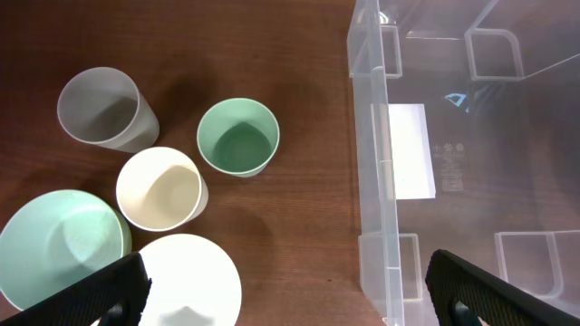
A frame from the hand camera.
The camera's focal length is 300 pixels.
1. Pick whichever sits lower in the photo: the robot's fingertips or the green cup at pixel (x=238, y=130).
the robot's fingertips
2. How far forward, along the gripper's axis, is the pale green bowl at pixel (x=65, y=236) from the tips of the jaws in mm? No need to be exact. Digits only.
187
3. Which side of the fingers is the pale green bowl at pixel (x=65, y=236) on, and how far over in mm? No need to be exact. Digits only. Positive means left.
254
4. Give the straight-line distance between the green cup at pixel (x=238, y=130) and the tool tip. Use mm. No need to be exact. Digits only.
279
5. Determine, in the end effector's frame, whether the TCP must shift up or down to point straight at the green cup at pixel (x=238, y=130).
down
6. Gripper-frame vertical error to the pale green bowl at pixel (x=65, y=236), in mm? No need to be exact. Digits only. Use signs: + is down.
146
